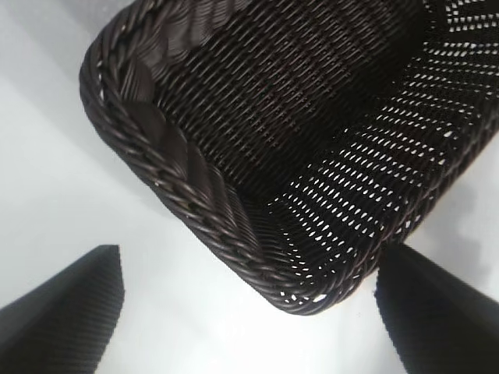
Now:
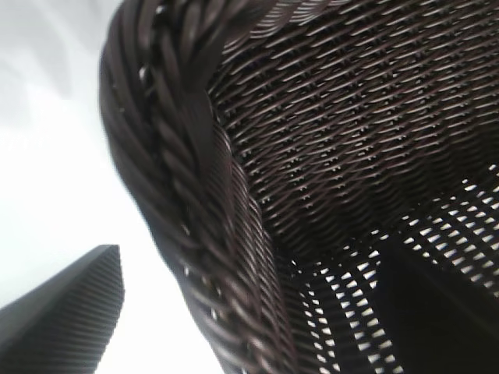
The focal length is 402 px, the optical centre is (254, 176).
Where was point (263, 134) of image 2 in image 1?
[204, 120]
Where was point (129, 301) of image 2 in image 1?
[158, 268]
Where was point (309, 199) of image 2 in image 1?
[251, 154]
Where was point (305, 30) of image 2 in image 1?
[207, 48]
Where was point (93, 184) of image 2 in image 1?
[107, 193]
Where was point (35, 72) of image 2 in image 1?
[46, 132]
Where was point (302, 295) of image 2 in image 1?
[270, 219]
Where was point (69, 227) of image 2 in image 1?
[100, 228]
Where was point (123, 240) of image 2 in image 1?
[139, 226]
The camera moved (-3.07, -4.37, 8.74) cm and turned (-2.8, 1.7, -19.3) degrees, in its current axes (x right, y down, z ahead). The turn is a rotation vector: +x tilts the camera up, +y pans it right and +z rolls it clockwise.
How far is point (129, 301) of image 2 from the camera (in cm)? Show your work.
Match in image 1: (158, 268)
Lens distortion: small
Without the rotation = (158, 268) rotated by (2.8, -1.7, 19.3) degrees = (124, 210)
Parallax in y = 210 − 301 = -91 px
Pixels from centre = 210 − 176 = 34 px
Depth = (focal length × move down − pixels from centre × move ahead) / parallax = (402 × (-4.37) − 34 × 8.74) / (-91) = (-1756.74 − 297.16) / (-91) = -2053.9 / (-91) = 22.6 cm
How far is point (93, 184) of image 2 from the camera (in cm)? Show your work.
Match in image 1: (107, 193)
Lens distortion: small
Without the rotation = (107, 193) rotated by (2.8, -1.7, 19.3) degrees = (99, 122)
Parallax in y = 122 − 184 = -62 px
Pixels from centre = 122 − 176 = -54 px
Depth = (focal length × move down − pixels from centre × move ahead) / parallax = (402 × (-4.37) − (-54) × 8.74) / (-62) = (-1756.74 − (-471.96)) / (-62) = -1284.78 / (-62) = 20.7 cm
